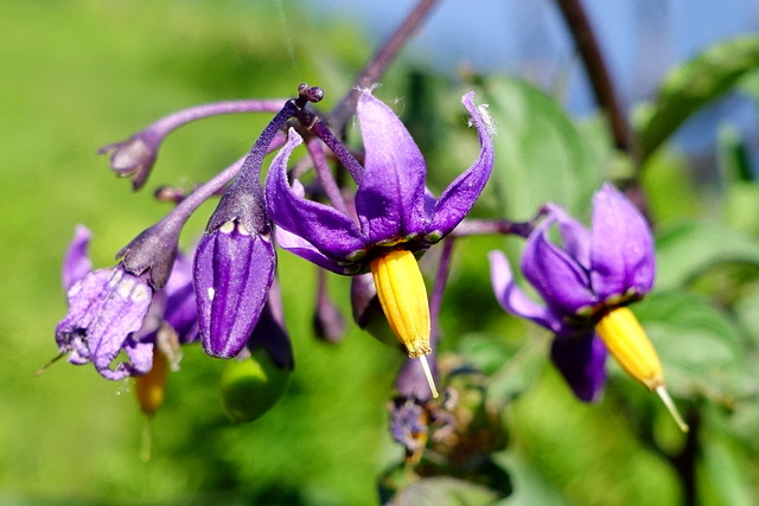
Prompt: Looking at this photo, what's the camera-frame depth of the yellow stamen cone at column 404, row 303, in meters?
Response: The camera is 0.07 m from the yellow stamen cone at column 404, row 303.

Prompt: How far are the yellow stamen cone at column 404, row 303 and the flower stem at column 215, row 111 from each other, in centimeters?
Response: They're about 2 cm apart.

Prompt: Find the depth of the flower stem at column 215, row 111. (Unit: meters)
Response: The flower stem at column 215, row 111 sits about 0.08 m away.

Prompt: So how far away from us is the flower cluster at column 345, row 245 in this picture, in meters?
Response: Somewhere near 0.07 m.

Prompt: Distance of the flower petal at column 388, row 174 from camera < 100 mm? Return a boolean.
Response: true

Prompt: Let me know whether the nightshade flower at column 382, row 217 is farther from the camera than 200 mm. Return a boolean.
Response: false

